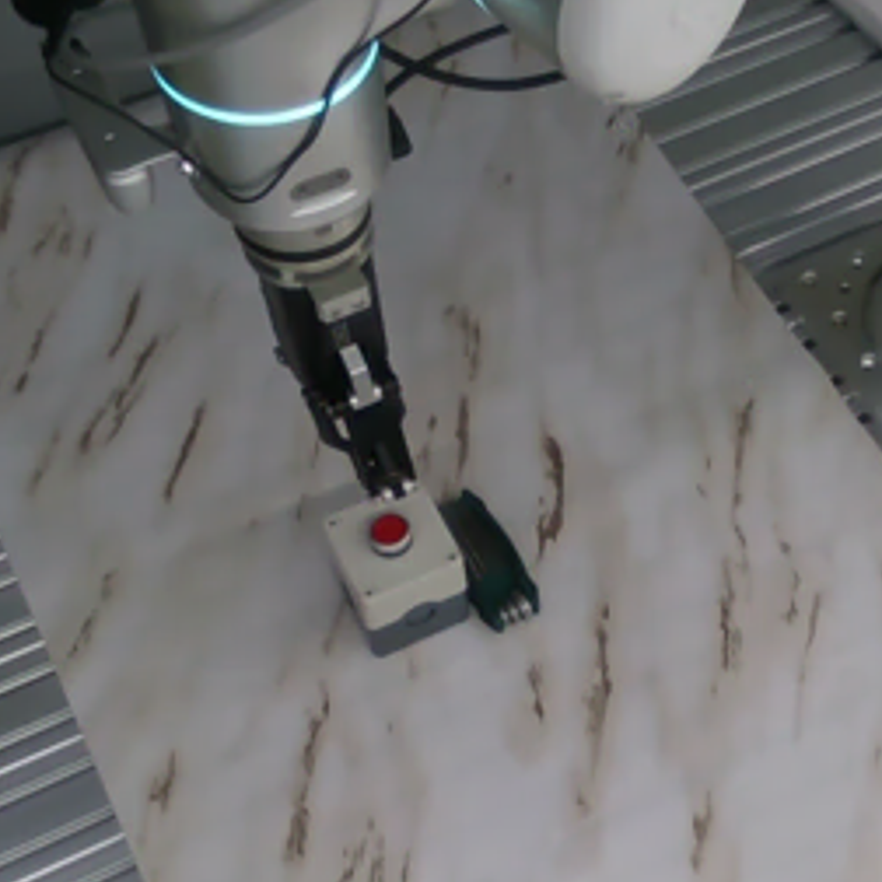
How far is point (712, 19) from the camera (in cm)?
66.0
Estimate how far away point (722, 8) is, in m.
0.660
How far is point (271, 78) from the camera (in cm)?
67.4
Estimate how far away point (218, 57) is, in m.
0.661
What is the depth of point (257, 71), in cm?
66.8
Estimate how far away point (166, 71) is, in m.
0.686
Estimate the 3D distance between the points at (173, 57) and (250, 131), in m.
0.045
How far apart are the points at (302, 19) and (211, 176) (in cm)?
10.6
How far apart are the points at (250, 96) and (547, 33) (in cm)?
13.2
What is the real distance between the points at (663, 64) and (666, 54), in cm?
0.5
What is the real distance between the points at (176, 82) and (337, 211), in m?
0.098
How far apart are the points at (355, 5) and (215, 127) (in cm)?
8.5
